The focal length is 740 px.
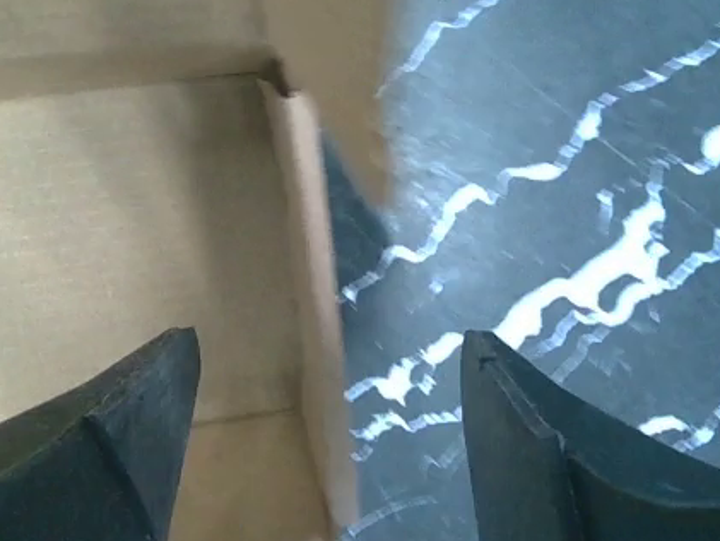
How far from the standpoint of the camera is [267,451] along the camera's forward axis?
19.7 centimetres

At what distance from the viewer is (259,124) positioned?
0.176m

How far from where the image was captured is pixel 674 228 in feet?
0.658

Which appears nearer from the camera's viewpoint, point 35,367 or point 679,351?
point 35,367

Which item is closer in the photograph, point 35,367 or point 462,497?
point 35,367

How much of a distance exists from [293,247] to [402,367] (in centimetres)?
4.6

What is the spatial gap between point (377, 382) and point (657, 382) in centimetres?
8.3

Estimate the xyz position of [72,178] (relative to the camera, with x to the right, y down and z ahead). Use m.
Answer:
(-0.067, -0.022, 0.174)

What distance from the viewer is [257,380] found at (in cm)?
19.5

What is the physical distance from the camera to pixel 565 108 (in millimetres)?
186

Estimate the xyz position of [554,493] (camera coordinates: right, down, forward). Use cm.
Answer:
(2.1, 2.4, 7.9)

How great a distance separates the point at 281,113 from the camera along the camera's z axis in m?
0.166

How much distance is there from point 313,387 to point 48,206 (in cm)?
7.8

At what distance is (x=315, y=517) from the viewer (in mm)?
193

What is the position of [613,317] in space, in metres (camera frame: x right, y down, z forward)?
(0.070, 0.013, 0.206)

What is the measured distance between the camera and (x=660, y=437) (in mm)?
220

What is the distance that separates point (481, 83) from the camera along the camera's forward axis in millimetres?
181

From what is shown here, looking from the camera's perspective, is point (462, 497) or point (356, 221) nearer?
point (356, 221)
